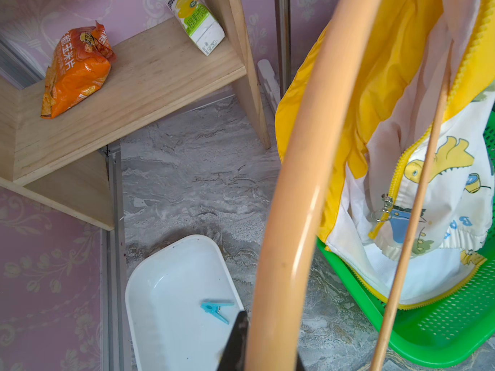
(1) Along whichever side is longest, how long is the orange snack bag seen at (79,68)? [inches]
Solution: roughly 6.4 inches
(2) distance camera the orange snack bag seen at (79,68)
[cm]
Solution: roughly 35.1 centimeters
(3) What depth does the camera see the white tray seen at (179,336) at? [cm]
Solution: roughly 40.9 centimeters
